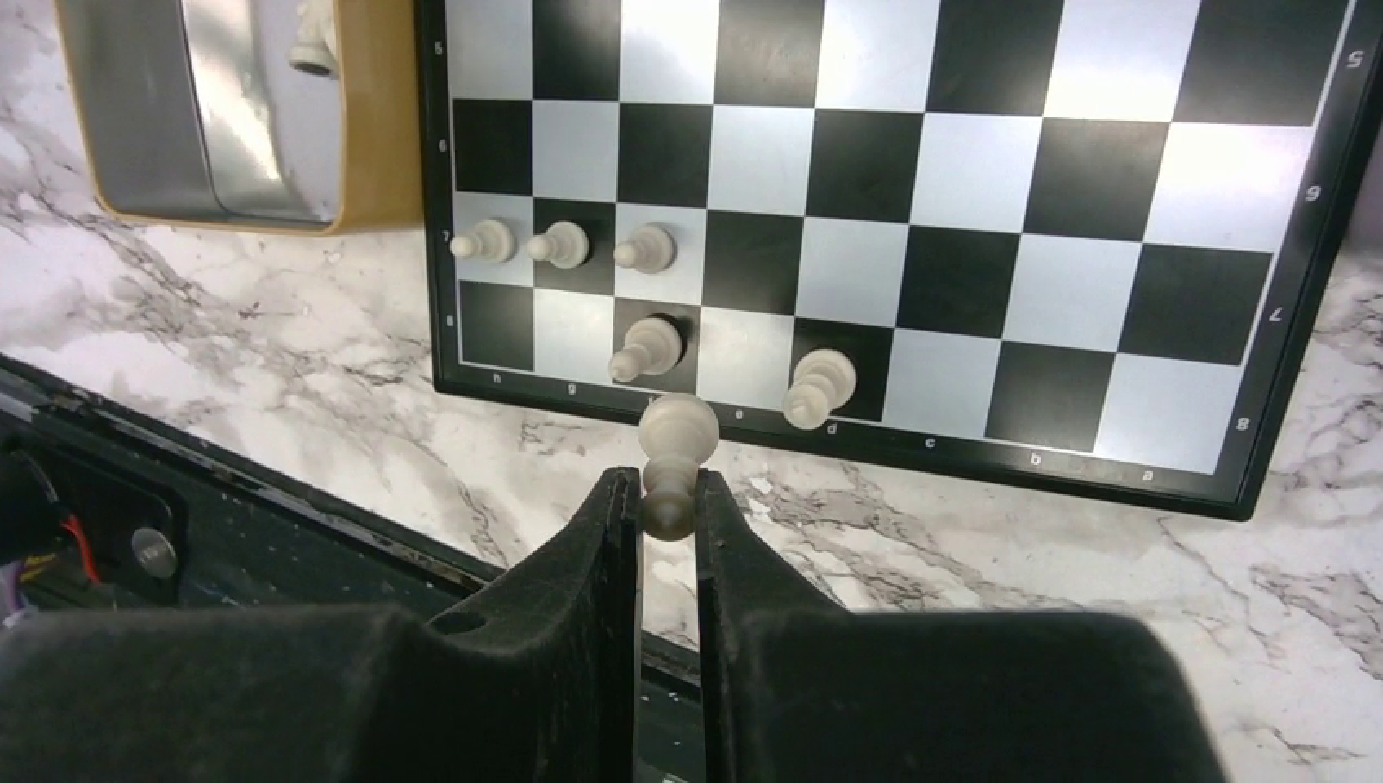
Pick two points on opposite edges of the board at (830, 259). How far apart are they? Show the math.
Real span ≈ 27.7 cm
Opposite edges: (429, 259), (1331, 259)
Span in pixels = 1331 - 429 = 902 px
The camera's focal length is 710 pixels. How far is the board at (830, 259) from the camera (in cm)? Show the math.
Depth = focal length × real span / span in pixels = 710 × 27.7 / 902 = 21.8 cm
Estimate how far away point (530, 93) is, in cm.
23.4
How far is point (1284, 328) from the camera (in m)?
0.19
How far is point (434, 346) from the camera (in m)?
0.27
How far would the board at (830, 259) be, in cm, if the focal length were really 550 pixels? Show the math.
Depth = focal length × real span / span in pixels = 550 × 27.7 / 902 = 16.9 cm
